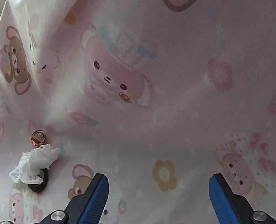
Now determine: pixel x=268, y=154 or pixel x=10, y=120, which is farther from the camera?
Pixel x=10, y=120.

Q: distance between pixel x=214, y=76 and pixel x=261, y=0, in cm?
6.6 centimeters

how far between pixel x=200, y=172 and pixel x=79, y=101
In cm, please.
Straight line: 14.2 centimeters.

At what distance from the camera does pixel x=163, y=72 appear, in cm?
About 14.6 centimeters from the camera.

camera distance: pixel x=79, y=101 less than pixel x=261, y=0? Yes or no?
No.

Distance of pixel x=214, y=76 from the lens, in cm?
The depth is 13.5 centimeters.

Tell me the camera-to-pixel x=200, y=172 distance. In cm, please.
I'd estimate 18.6 centimeters.

